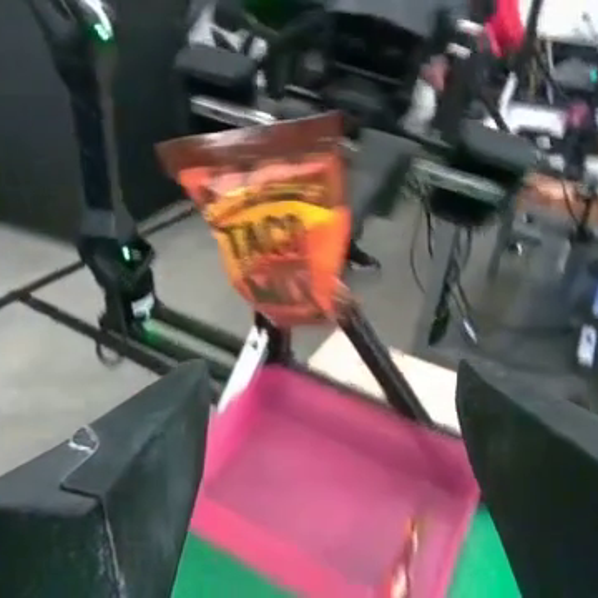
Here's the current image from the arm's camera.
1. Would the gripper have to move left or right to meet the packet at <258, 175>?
Left
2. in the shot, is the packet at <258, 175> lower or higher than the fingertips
Higher
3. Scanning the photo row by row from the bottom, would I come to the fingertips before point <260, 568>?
No
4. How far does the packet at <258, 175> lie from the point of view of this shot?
Roughly 18.4 cm
